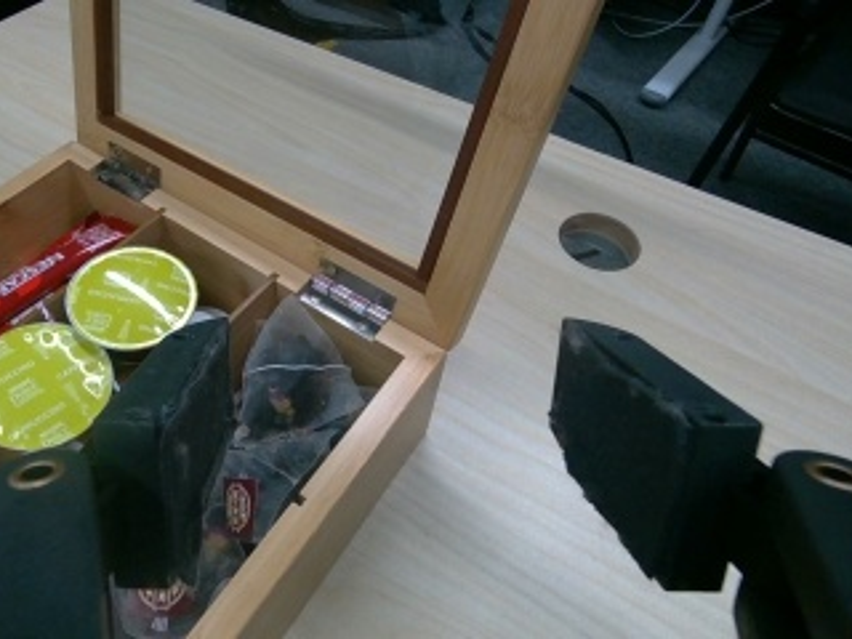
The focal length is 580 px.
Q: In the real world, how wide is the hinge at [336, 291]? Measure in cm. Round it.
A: 2 centimetres
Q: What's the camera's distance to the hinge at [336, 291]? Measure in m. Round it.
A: 0.25 metres
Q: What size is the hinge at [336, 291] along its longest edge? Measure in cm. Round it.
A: 4 centimetres
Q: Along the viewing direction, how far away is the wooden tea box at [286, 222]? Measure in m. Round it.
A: 0.25 metres
